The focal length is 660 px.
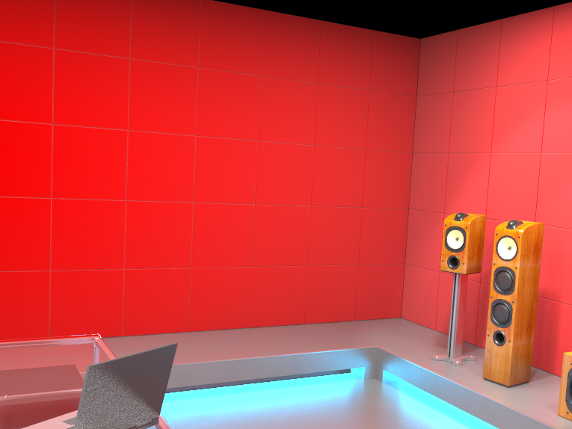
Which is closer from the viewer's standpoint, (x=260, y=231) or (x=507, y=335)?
(x=507, y=335)

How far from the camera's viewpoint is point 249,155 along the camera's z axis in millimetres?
5226

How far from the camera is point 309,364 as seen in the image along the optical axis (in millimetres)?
4689

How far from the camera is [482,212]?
5.06 meters

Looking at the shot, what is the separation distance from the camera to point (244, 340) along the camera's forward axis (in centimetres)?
495

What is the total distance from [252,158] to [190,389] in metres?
1.82

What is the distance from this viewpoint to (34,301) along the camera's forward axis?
15.2 ft

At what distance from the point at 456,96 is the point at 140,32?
8.20 feet

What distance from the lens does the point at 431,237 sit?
18.4ft

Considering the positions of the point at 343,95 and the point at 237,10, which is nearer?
the point at 237,10

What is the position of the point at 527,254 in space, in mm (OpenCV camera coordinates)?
(1501, 248, 4039)

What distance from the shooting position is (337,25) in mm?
5470

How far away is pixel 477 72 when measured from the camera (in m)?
5.17

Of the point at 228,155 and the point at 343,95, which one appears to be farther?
the point at 343,95

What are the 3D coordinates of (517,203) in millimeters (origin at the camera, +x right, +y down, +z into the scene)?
(1679, -80, 4742)

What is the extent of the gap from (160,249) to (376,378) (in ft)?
6.19

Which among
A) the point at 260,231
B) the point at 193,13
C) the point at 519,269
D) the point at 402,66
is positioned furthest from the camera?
the point at 402,66

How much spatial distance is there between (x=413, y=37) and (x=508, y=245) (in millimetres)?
2448

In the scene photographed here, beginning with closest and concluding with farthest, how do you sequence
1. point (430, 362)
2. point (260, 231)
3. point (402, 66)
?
1. point (430, 362)
2. point (260, 231)
3. point (402, 66)

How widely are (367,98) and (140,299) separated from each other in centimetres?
250

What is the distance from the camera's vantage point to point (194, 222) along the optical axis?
508 cm

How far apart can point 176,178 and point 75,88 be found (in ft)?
3.01

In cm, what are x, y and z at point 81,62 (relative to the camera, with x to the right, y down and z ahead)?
(-139, -103, 465)
